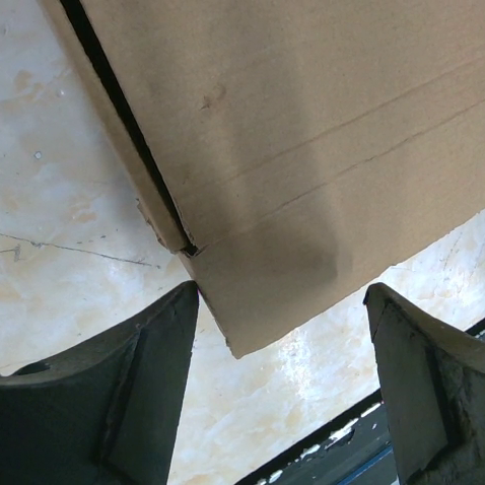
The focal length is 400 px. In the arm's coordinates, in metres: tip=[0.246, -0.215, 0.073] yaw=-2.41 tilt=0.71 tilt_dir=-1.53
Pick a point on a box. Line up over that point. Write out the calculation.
Box: at (315, 137)
Spot straight below the gripper: (287, 293)
Offset right in the image: about 0.008 m
Offset up in the image: about 0.056 m
Image right, in the arm's axes = (cos(yaw), sin(yaw)) = (cos(-2.41), sin(-2.41)) = (-0.744, -0.668)
Image up, in the arm's axes = (-sin(yaw), cos(yaw)) = (0.668, -0.744)
Move = offset right * image right + offset up * image up = 0.008 * (-0.744, -0.668) + 0.056 * (0.668, -0.744) = (0.031, -0.047) m
Target = tip + move = (0.246, -0.215) + (0.031, -0.047) = (0.277, -0.262) m
Distance to move = sqrt(0.031^2 + (-0.047)^2) = 0.056 m
Already lined up (within 0.02 m)? 0.056 >= 0.02, so no
